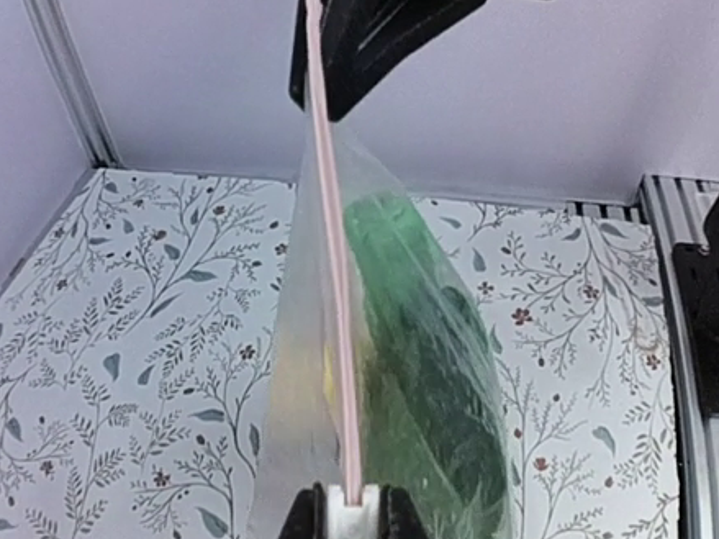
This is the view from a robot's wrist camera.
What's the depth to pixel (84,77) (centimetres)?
65.4 cm.
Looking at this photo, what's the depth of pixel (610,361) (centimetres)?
45.5 cm.
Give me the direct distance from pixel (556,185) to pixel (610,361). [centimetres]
26.0 cm.
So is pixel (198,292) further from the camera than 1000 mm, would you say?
No.
